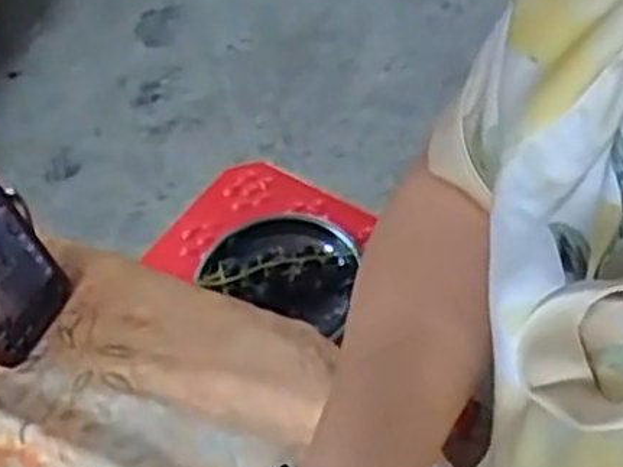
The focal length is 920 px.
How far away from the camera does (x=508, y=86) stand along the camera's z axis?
30.1 cm

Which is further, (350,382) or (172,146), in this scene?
(172,146)

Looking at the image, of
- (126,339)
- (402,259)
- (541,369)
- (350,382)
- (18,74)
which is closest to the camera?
(541,369)

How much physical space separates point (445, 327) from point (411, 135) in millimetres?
1513

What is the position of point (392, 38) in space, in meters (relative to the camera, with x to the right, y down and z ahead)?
(0.178, -0.429, 2.014)

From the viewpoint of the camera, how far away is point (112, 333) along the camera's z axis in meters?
0.65

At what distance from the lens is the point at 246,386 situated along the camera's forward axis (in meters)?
0.61

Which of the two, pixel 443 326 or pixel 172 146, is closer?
pixel 443 326

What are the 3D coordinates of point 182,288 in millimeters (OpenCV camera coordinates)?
(-93, 40, 673)

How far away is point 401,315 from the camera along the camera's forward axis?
36.8 centimetres

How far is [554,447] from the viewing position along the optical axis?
315 mm

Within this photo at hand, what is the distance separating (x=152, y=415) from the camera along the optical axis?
0.60 metres

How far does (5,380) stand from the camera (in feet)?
2.07

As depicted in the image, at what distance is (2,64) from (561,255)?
1.97m

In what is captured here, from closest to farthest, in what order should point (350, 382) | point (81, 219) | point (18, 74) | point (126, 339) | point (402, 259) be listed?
point (350, 382) < point (402, 259) < point (126, 339) < point (81, 219) < point (18, 74)

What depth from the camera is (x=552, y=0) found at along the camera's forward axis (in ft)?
0.92

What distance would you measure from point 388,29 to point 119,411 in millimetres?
1570

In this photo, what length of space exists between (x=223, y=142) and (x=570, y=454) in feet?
5.39

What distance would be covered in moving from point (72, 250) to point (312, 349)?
0.653 feet

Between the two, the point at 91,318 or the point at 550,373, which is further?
the point at 91,318

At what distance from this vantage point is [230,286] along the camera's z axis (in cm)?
101.2

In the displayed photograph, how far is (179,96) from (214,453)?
4.933 feet

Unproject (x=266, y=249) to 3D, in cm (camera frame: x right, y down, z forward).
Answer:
(-5.1, 1.8, 105.2)
